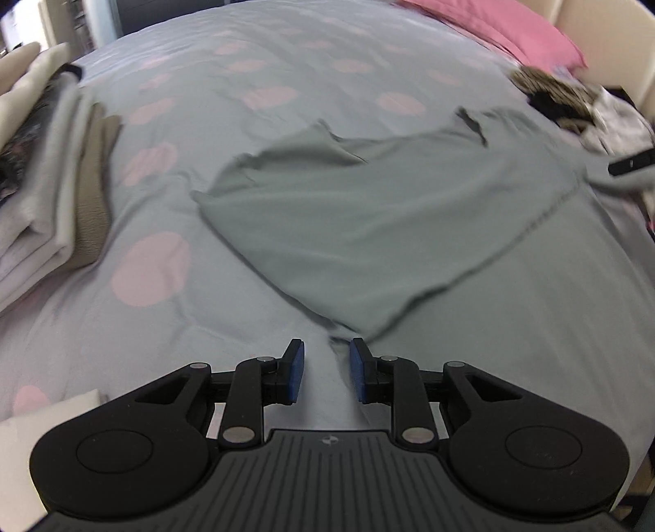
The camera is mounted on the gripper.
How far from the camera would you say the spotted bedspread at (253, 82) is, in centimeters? Roughly 37.8 cm.
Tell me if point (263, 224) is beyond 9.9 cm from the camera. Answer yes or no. yes
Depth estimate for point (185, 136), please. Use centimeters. That's 30.2 cm.
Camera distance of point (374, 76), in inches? 16.1 in.
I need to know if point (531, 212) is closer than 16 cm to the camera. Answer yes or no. no
